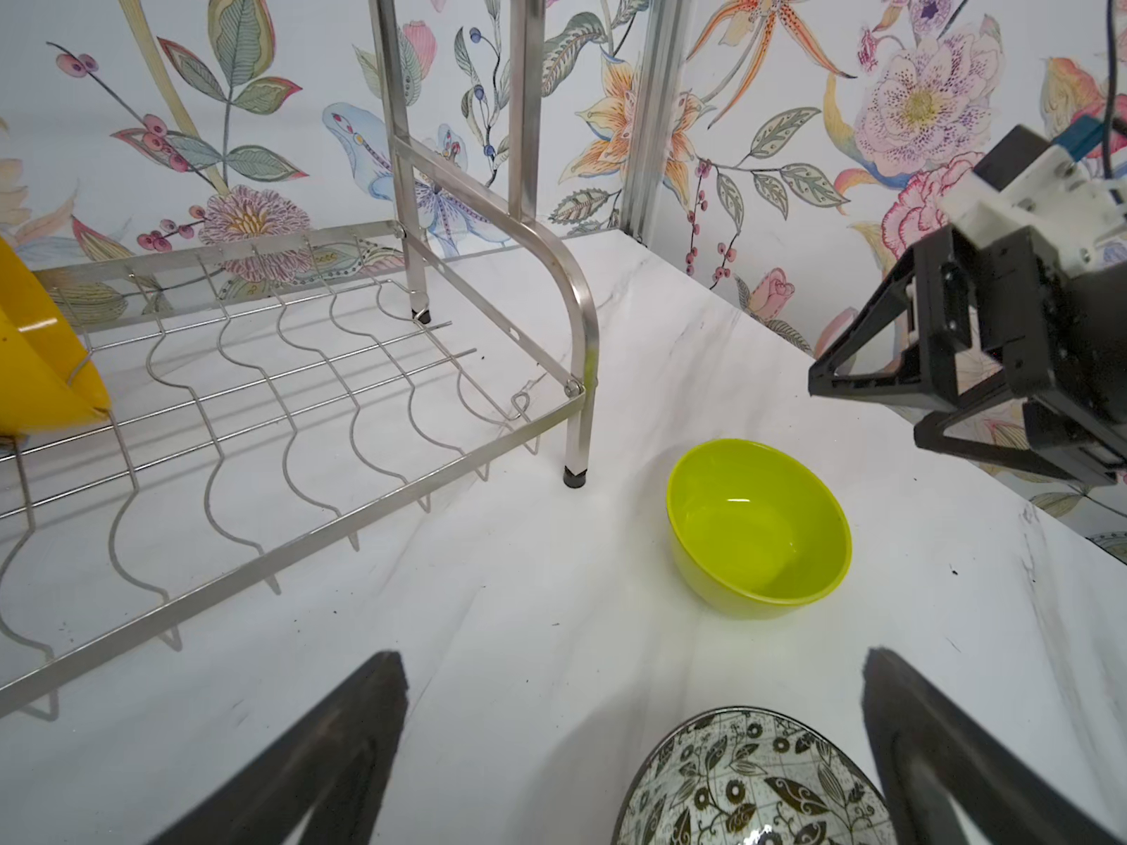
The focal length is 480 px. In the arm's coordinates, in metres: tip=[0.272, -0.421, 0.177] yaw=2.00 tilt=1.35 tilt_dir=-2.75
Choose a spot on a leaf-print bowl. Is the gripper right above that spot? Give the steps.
Leaf-print bowl: pixel (747, 779)
Going straight down, the gripper lands: below the image
Error right in the image ≈ 0.077 m
Error up in the image ≈ 0.025 m
Image right, in the arm's axes = (cos(yaw), sin(yaw)) = (cos(2.00), sin(2.00)) = (-0.416, 0.909)
Image up, in the arm's axes = (-sin(yaw), cos(yaw)) = (-0.909, -0.416)
Move = error right × image right + error up × image up = 0.077 × (-0.416, 0.909) + 0.025 × (-0.909, -0.416) = (-0.055, 0.060) m
New position = tip + move = (0.272, -0.421) + (-0.055, 0.060) = (0.217, -0.361) m
Distance to move = √((-0.055)² + 0.060²) = 0.081 m
Lined up (within 0.02 m)? 0.081 ≥ 0.02, so no
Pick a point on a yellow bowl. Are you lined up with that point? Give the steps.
Yellow bowl: pixel (761, 543)
Going straight down, the gripper lands: below the image
Error right in the image ≈ 0.118 m
Error up in the image ≈ 0.156 m
Image right, in the arm's axes = (cos(yaw), sin(yaw)) = (cos(2.00), sin(2.00)) = (-0.416, 0.909)
Image up, in the arm's axes = (-sin(yaw), cos(yaw)) = (-0.909, -0.416)
Move = error right × image right + error up × image up = 0.118 × (-0.416, 0.909) + 0.156 × (-0.909, -0.416) = (-0.191, 0.042) m
New position = tip + move = (0.272, -0.421) + (-0.191, 0.042) = (0.081, -0.379) m
Distance to move = √((-0.191)² + 0.042²) = 0.196 m
Lined up (within 0.02 m)? 0.196 ≥ 0.02, so no
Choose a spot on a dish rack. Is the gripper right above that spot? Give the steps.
Dish rack: pixel (413, 356)
Going straight down, the gripper lands: below the image
Error right in the image ≈ -0.163 m
Error up in the image ≈ 0.308 m
Image right, in the arm's axes = (cos(yaw), sin(yaw)) = (cos(2.00), sin(2.00)) = (-0.416, 0.909)
Image up, in the arm's axes = (-sin(yaw), cos(yaw)) = (-0.909, -0.416)
Move = error right × image right + error up × image up = -0.163 × (-0.416, 0.909) + 0.308 × (-0.909, -0.416) = (-0.212, -0.276) m
New position = tip + move = (0.272, -0.421) + (-0.212, -0.276) = (0.060, -0.697) m
Distance to move = √((-0.212)² + (-0.276)²) = 0.348 m
Lined up (within 0.02 m)? 0.348 ≥ 0.02, so no
